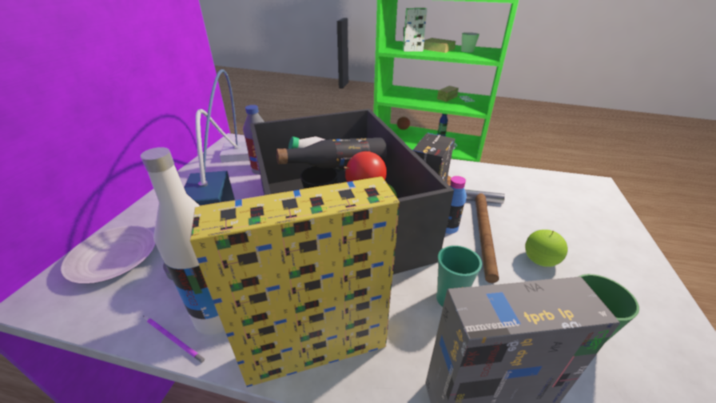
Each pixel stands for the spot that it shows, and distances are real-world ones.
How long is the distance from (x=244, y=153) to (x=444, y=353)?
798mm

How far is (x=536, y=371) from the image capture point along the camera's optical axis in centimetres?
36.2

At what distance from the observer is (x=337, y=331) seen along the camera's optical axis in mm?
457

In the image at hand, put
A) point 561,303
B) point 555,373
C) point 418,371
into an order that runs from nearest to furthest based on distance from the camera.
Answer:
point 561,303 → point 555,373 → point 418,371

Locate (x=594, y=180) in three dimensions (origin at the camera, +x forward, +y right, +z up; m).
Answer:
(0.910, 0.640, 0.057)

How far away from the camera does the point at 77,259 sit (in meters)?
0.65

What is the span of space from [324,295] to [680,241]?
1.97 metres

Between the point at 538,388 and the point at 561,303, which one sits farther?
the point at 538,388

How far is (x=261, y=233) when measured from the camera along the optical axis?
0.33m

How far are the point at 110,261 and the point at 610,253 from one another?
0.99 metres

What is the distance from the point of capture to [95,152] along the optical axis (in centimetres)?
70.8

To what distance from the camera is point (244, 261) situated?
0.34 metres

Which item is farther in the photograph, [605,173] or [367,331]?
[605,173]

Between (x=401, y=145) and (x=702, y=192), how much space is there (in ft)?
7.39

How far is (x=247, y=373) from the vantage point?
0.45 metres

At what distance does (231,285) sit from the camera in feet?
1.16

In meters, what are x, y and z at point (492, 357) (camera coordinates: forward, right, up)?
(0.332, 0.133, -0.153)
